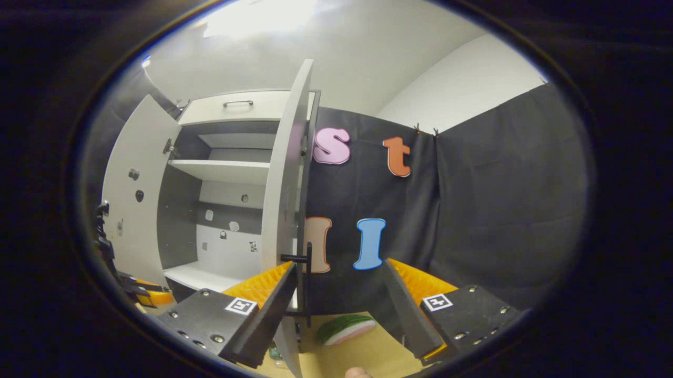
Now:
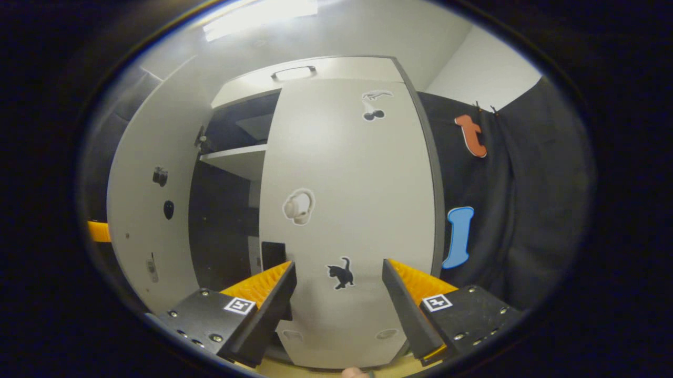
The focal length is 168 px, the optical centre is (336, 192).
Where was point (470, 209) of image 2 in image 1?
[381, 221]
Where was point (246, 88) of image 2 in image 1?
[205, 112]
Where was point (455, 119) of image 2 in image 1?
[384, 141]
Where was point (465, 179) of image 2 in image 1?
[380, 195]
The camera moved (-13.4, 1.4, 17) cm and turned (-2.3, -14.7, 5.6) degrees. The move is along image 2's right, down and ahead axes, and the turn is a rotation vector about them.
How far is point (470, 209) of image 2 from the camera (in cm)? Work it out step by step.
Match in image 1: (381, 221)
Lens distortion: too large to triangulate
Depth ≈ 55.7 cm
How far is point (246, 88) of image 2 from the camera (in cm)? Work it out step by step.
Match in image 1: (205, 112)
Lens distortion: too large to triangulate
Depth ≈ 30.2 cm
